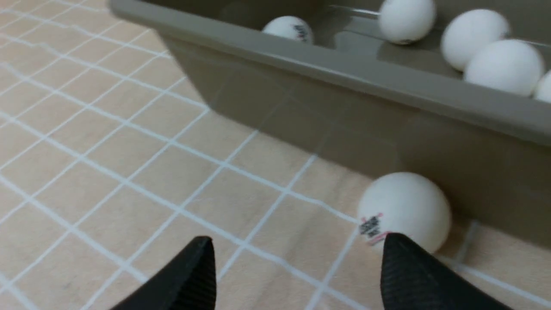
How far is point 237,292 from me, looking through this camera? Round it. About 19 cm.
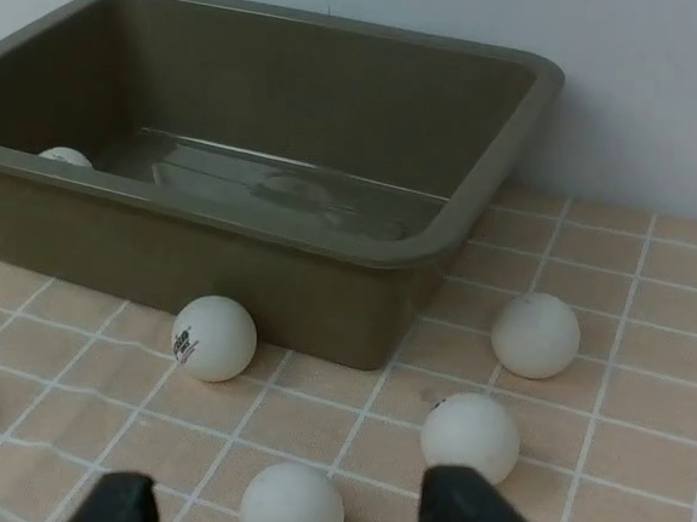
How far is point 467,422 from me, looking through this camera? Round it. About 45 cm.
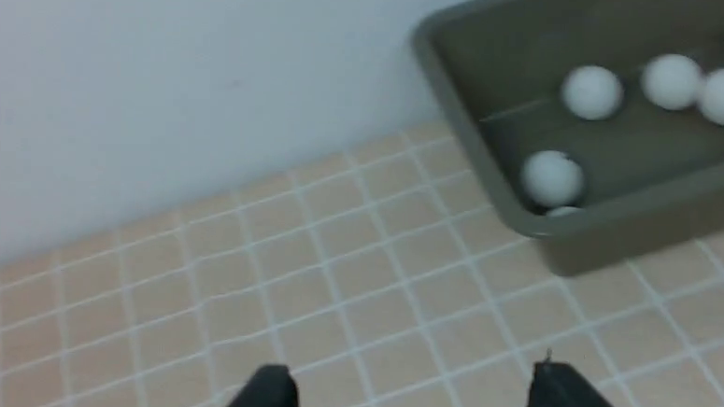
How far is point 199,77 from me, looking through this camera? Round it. About 60 cm.
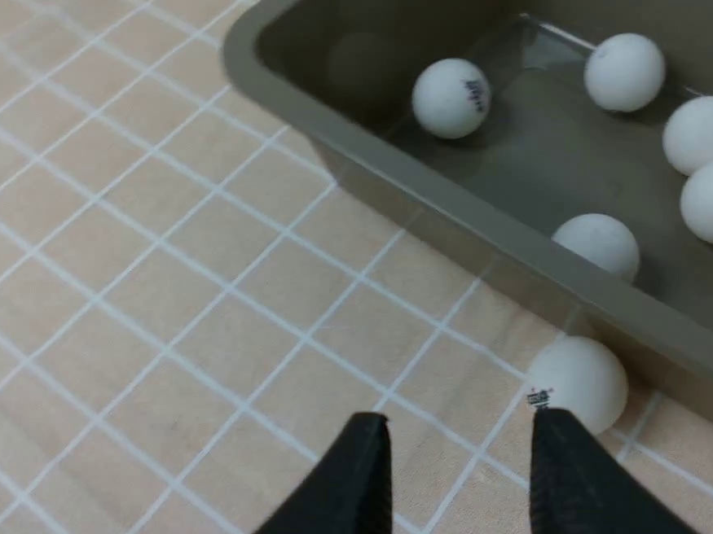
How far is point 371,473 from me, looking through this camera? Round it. About 10 cm.
